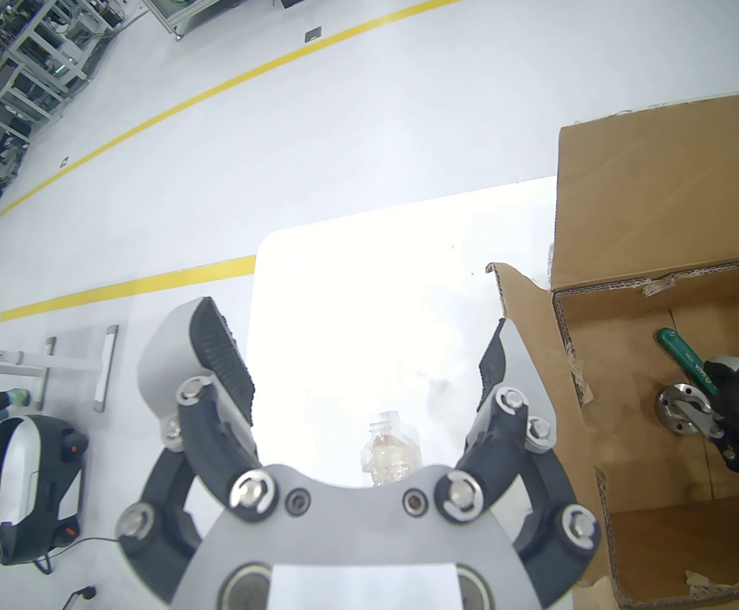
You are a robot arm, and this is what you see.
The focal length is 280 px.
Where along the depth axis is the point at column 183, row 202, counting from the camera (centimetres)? 163.6 cm.
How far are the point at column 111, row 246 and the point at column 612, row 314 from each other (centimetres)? Estimated: 247.2 cm.
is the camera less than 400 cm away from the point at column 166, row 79 Yes
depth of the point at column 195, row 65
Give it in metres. Around 2.040 m.
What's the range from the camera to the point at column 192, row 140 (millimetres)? The camera is 1773 mm from the point at column 192, row 140.
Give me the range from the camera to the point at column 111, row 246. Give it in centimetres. 175.9 cm, roughly.
